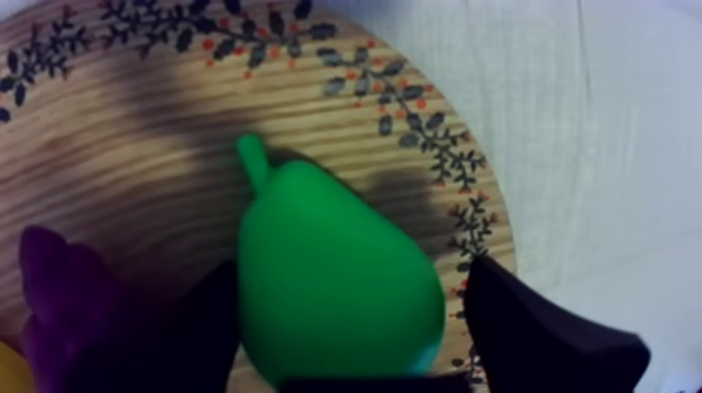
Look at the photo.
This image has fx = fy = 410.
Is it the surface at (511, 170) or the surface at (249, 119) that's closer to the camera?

The surface at (249, 119) is closest.

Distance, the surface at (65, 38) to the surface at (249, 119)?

That's roughly 0.08 m.

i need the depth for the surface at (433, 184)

It's 0.17 m away.

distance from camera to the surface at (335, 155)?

I'd say 0.15 m.

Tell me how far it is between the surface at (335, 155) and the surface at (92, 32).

That's roughly 0.10 m.

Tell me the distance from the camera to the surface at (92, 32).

0.11 m from the camera.

